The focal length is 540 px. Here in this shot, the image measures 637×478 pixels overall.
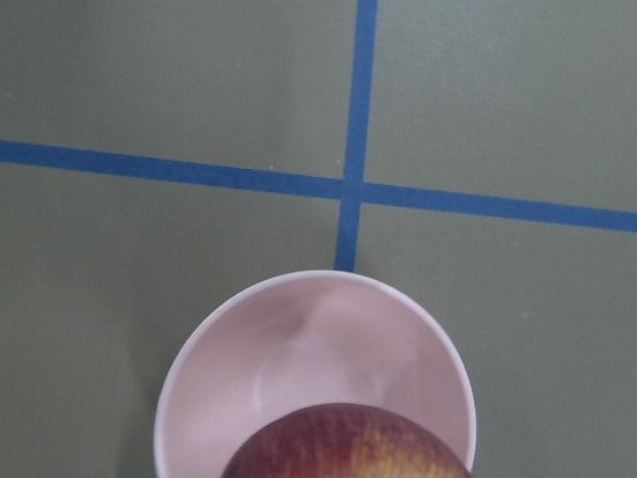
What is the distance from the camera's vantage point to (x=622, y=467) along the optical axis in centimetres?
27.4

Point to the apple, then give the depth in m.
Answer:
(350, 469), 0.135 m

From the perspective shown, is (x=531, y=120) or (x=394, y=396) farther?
(x=531, y=120)

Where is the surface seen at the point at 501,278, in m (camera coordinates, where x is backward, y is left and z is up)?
(-0.268, -0.090, -0.019)

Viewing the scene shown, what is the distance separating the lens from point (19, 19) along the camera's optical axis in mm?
247

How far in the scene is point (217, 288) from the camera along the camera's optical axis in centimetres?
25.3

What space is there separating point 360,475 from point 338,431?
0.042 feet

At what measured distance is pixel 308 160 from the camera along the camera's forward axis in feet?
0.849

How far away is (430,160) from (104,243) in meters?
0.161

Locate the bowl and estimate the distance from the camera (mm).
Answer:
[316,347], 249 mm

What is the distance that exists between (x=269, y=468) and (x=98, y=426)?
0.466 ft

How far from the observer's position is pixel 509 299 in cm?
26.8

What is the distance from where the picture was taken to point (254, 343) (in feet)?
0.782

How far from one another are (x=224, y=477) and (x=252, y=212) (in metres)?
0.134

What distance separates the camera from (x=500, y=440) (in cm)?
26.7

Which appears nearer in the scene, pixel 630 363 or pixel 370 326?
pixel 370 326

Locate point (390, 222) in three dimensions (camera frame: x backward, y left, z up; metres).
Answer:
(-0.263, -0.035, 0.008)

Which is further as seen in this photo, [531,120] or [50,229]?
[531,120]

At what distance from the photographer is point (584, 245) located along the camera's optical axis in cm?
27.3
